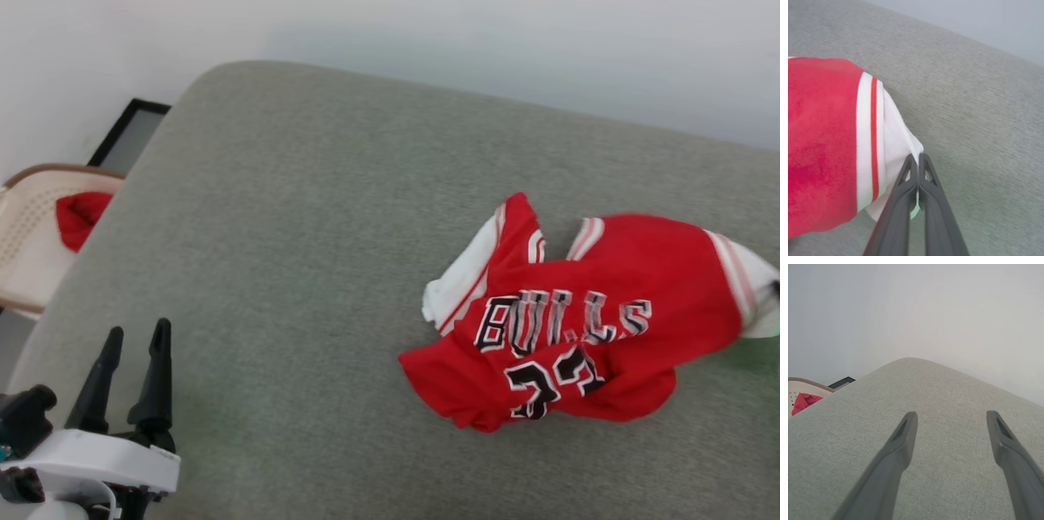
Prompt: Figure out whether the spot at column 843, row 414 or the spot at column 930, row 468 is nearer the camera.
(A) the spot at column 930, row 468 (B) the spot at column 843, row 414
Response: (A)

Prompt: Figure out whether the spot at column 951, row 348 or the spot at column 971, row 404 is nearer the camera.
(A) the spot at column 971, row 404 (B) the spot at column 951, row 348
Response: (A)

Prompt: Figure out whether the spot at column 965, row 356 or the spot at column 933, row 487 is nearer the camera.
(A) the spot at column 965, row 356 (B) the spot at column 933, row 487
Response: (B)

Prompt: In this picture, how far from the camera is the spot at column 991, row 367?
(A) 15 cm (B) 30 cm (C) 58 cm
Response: (C)

